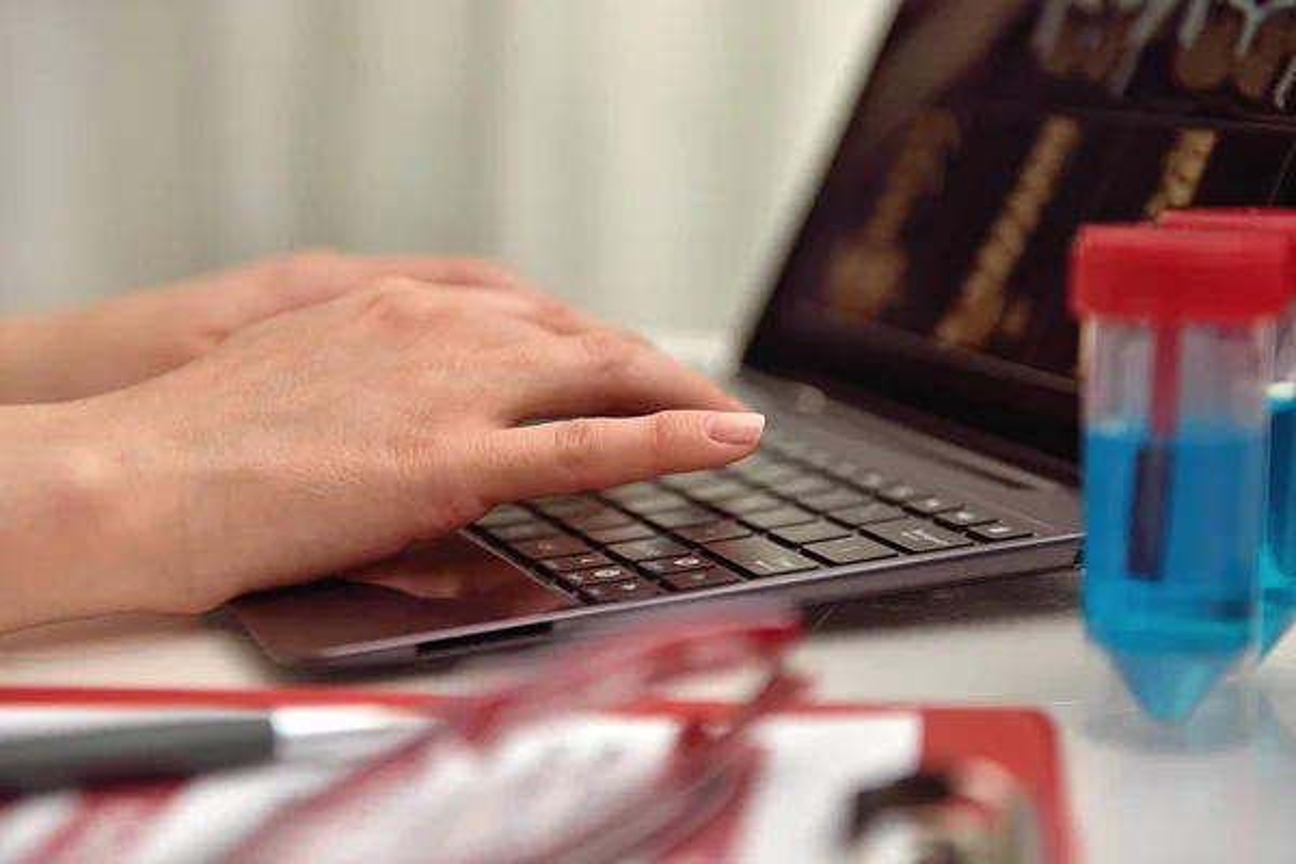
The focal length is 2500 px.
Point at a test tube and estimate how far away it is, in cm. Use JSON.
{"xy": [1173, 454], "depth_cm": 44.2}
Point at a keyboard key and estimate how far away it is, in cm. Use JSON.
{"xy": [916, 536], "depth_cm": 53.8}
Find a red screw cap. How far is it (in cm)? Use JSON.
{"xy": [1180, 275], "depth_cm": 42.8}
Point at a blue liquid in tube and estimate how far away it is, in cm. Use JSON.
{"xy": [1193, 567], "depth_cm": 44.4}
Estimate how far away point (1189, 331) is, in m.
0.437
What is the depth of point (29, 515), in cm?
51.8
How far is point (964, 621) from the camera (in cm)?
53.3
